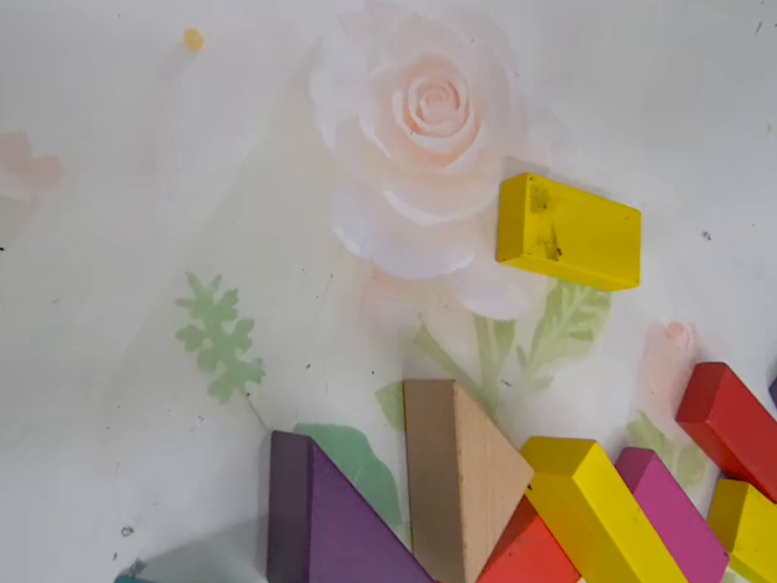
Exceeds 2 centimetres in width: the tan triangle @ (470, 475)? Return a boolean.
True
